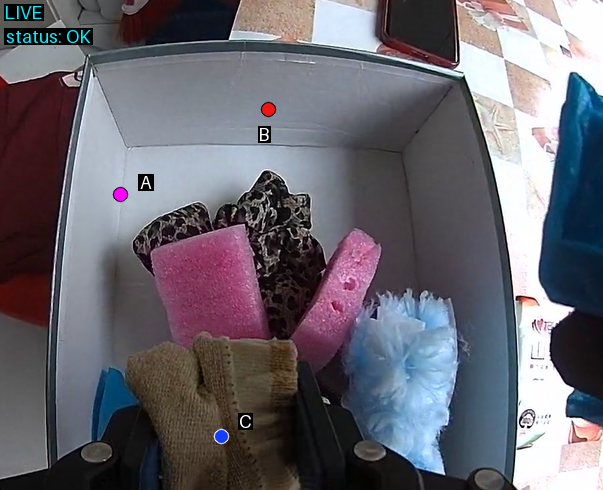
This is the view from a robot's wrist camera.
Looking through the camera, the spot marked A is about 24.9 cm away.
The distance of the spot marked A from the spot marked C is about 20.5 cm.
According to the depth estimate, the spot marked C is 8.8 cm from the camera.
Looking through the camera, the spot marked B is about 24.0 cm away.
